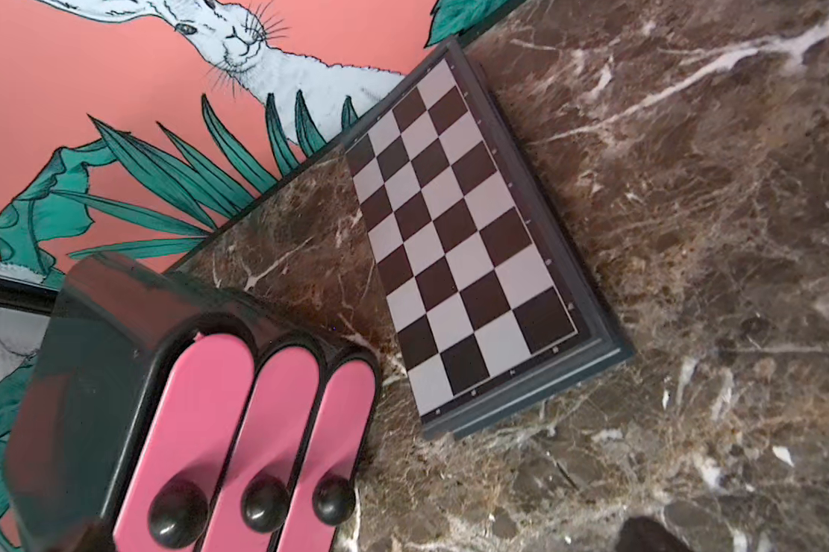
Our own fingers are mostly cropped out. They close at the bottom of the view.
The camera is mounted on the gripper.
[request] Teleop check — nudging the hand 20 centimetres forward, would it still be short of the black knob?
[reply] no
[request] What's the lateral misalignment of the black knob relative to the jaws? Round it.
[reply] 10 centimetres to the left
